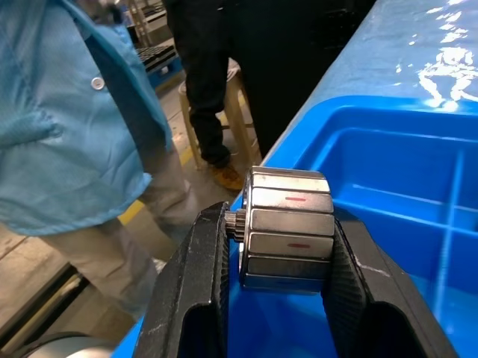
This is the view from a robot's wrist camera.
Moving the blue tray at pixel column 397, row 158 over to the light blue coat requires a horizontal shift in the frame to the left.
To reach the light blue coat, the metal roller would have to move horizontally in the image, toward the left.
The vertical direction in the picture that takes the metal roller to the blue tray at pixel column 397, row 158 is up.
the light blue coat is the destination; in depth from the camera, the metal roller goes farther
Pushing the blue tray at pixel column 397, row 158 to the metal roller moves it, in depth from the camera, closer
